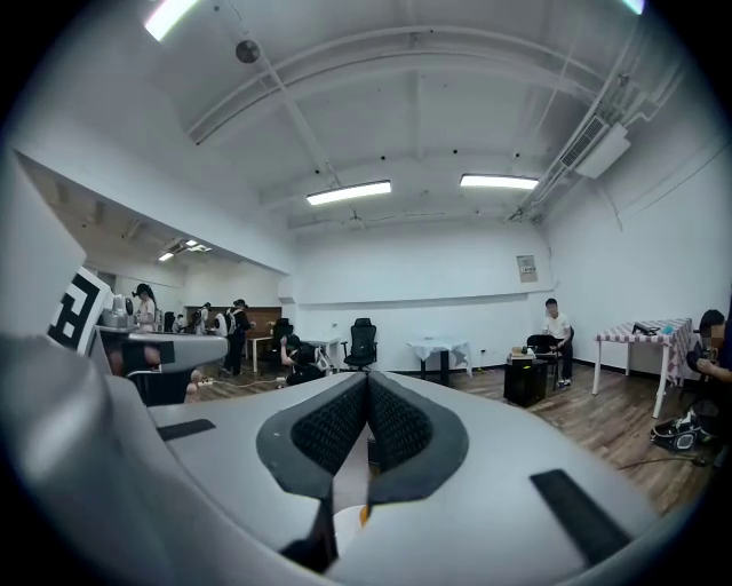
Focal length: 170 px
Between the spot at column 421, row 200 and the spot at column 327, row 147, the one closer to the camera is the spot at column 327, row 147.
Ranking the spot at column 264, row 386 and the spot at column 451, row 282 by depth, the farther comes out as the spot at column 451, row 282.
The vector from the spot at column 394, row 254 to the spot at column 421, row 200 has a length of 126 centimetres.
